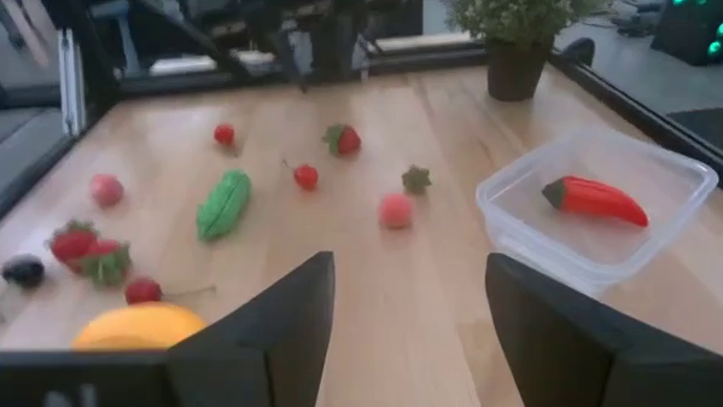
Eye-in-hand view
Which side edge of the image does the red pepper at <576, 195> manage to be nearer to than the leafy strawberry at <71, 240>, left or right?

Right

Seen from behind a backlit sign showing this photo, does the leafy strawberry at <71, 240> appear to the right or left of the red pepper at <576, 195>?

Right

